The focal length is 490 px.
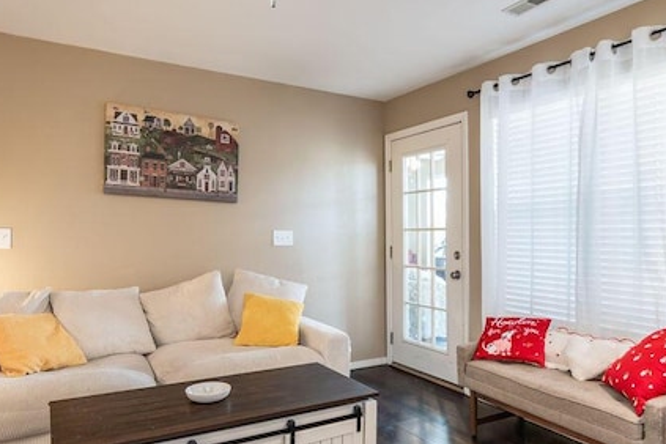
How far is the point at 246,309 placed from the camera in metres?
3.36

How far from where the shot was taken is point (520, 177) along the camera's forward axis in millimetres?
3286

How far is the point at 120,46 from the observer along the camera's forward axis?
3.51 meters

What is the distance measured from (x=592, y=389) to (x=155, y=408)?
2019 mm

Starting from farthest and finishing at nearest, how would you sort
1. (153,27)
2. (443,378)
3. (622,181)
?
1. (443,378)
2. (153,27)
3. (622,181)

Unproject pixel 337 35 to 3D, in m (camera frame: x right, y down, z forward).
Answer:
(0.04, -1.20, 3.28)

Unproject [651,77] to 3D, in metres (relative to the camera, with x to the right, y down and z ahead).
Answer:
(1.68, -0.75, 2.57)

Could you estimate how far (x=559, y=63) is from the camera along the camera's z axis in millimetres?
3065

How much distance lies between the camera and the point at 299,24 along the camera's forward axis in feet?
10.3

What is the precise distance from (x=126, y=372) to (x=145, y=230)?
129cm

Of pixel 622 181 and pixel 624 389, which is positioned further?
pixel 622 181

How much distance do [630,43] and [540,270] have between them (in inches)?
54.4

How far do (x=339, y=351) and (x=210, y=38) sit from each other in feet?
7.26

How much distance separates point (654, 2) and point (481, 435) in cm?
263

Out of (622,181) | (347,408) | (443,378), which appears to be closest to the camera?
(347,408)

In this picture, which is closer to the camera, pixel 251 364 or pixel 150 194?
pixel 251 364

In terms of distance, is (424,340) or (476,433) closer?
(476,433)

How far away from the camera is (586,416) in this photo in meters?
2.19

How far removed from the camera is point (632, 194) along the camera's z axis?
260 cm

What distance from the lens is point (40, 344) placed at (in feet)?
8.79

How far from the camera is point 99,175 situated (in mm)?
3543

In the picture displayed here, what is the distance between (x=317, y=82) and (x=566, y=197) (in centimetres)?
224

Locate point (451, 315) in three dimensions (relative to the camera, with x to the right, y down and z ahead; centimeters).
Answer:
(96, 76, 388)
